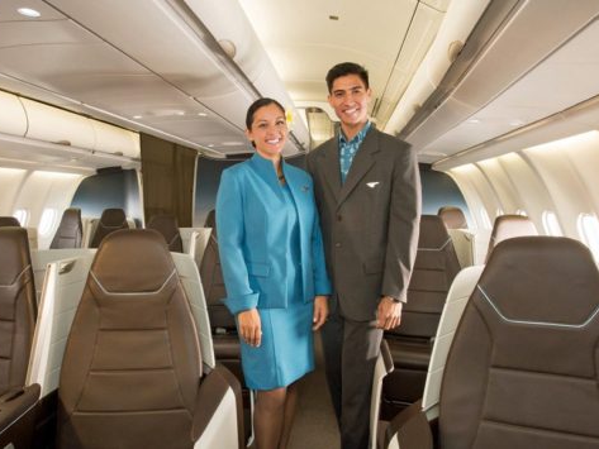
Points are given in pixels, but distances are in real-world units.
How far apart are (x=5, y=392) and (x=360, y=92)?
6.73 ft

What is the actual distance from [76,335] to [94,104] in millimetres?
2929

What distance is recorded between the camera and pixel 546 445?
1369 millimetres

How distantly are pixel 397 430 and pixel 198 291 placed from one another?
3.58 ft

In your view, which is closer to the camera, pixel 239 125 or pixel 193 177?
pixel 239 125

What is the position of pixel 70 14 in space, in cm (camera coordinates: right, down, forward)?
(-116, -106, 202)

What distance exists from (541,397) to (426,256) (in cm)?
188

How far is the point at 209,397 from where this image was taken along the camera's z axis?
174cm

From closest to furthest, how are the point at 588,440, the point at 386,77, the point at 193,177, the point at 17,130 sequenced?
the point at 588,440, the point at 17,130, the point at 386,77, the point at 193,177

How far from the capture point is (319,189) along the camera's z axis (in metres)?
2.21

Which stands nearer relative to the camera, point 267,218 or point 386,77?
point 267,218

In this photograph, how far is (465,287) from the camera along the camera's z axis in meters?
1.52

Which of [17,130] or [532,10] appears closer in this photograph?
[532,10]

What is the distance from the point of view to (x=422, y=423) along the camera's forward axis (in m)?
1.41

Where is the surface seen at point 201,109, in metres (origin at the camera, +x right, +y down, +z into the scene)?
(-1.05, -1.24, 4.33)

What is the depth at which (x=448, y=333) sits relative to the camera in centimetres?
151

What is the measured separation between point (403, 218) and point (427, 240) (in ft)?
4.60

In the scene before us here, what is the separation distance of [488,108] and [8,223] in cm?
579

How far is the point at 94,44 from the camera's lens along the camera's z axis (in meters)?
2.42

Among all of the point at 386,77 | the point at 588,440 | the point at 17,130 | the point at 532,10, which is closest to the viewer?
the point at 588,440

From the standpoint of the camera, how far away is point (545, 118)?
3933 millimetres

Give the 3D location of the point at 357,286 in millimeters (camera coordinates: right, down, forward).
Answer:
(280, 301, 1990)

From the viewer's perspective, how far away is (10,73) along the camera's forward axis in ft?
9.77
